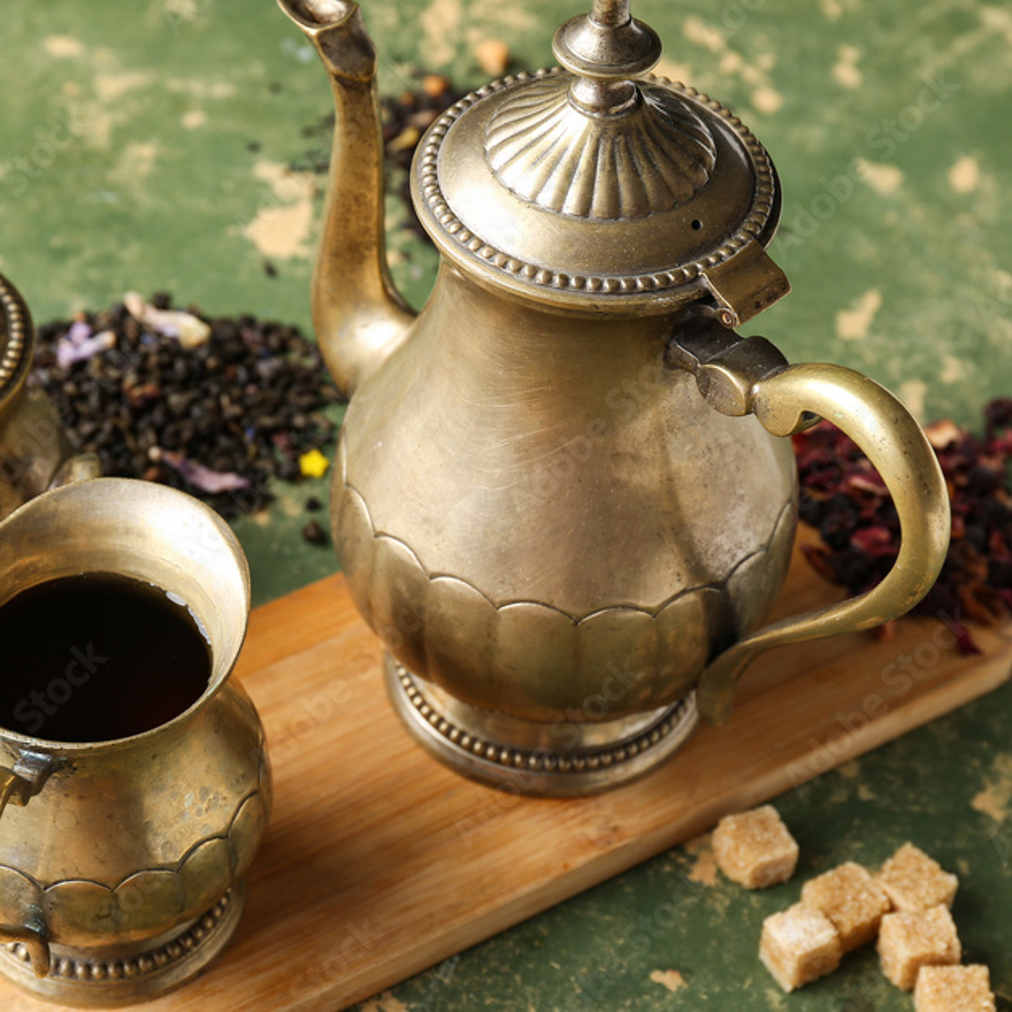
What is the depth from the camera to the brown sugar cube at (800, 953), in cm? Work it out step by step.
Edges: (762, 963), (836, 928)
Physical span across the line of sight: about 2.2 cm
Apparent span = sqrt((836 - 762)^2 + (963 - 928)^2) = 82 px
Focal length: about 2770 px
Depth = focal length * physical span / apparent span = 2770 * 2.2 / 82 = 74.3 cm
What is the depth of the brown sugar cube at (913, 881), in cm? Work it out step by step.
Edges: (886, 860), (948, 907)
Physical span across the line of sight: about 2.1 cm
Apparent span = sqrt((948 - 886)^2 + (907 - 860)^2) = 78 px
Depth = focal length * physical span / apparent span = 2770 * 2.1 / 78 = 74.6 cm
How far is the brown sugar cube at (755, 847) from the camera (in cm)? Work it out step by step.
Edges: (716, 862), (793, 837)
Physical span across the line of sight: about 2.2 cm
Apparent span = sqrt((793 - 716)^2 + (862 - 837)^2) = 81 px
Depth = focal length * physical span / apparent span = 2770 * 2.2 / 81 = 75.2 cm
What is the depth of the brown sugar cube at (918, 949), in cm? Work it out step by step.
Edges: (909, 911), (909, 991)
Physical span across the line of sight: about 2.1 cm
Apparent span = 991 - 911 = 80 px
Depth = focal length * physical span / apparent span = 2770 * 2.1 / 80 = 72.7 cm
